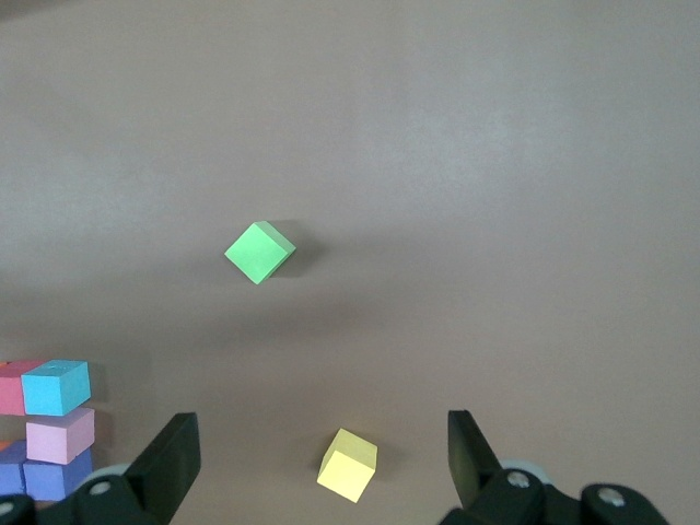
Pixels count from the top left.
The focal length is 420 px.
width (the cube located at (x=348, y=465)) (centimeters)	7.0
